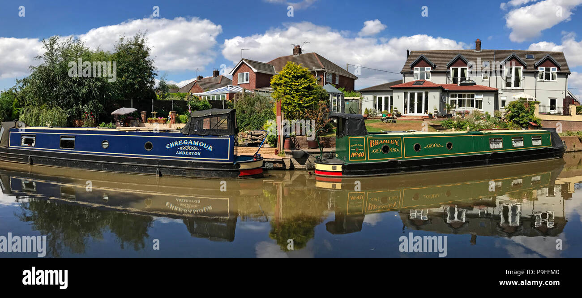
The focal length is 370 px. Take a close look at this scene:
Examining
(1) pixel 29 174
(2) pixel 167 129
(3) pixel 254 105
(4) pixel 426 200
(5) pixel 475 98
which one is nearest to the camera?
(4) pixel 426 200

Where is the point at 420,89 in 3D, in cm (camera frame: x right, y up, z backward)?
(856, 395, -2480)

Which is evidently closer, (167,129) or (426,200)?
(426,200)

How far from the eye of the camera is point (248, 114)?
19984 millimetres

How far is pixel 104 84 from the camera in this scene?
69.1ft

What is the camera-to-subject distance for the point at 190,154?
41.6 feet

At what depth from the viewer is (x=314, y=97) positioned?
19109 mm

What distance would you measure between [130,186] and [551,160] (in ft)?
60.2

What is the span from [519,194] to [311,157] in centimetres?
718

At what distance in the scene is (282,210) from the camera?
8914 mm

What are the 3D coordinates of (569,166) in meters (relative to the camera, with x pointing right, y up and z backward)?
(11.94, -0.77, -16.05)

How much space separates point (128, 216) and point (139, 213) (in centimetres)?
29

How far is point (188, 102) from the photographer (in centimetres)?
2494

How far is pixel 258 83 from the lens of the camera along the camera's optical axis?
32.4m

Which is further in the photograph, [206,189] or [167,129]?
[167,129]

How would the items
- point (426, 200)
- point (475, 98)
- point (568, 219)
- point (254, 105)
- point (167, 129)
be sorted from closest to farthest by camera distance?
point (568, 219) → point (426, 200) → point (167, 129) → point (254, 105) → point (475, 98)

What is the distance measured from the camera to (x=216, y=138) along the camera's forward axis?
484 inches

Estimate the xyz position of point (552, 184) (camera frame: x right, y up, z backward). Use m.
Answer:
(8.43, -1.16, -12.07)

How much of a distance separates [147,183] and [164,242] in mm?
5754

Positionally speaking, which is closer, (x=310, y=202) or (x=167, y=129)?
(x=310, y=202)

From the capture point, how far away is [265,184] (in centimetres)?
1196

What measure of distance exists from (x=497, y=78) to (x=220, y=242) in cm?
2702

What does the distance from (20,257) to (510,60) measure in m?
30.4
